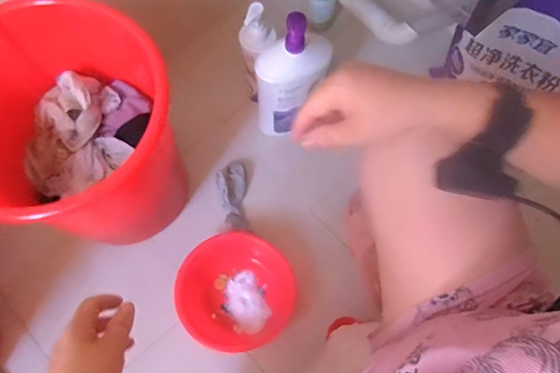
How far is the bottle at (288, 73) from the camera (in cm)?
82.0
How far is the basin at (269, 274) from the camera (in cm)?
82.1
